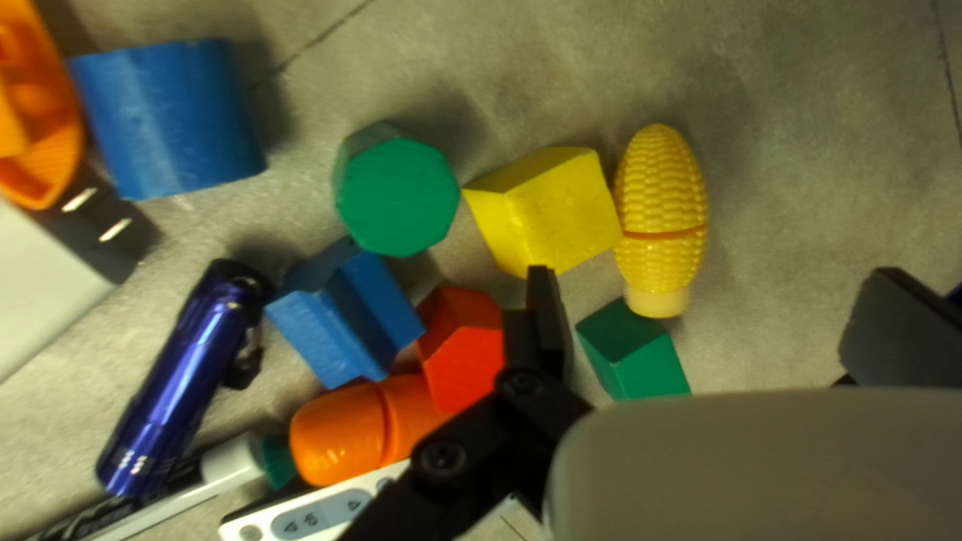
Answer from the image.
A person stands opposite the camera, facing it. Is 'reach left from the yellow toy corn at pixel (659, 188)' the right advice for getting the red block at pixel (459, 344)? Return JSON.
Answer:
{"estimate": "no"}
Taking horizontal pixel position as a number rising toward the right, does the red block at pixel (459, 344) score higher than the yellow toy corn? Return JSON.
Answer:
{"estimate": "no"}
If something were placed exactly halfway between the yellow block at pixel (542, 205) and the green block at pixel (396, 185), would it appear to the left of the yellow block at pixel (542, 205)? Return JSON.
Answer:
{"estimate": "yes"}
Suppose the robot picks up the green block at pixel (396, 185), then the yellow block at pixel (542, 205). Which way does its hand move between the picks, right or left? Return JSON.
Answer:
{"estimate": "right"}
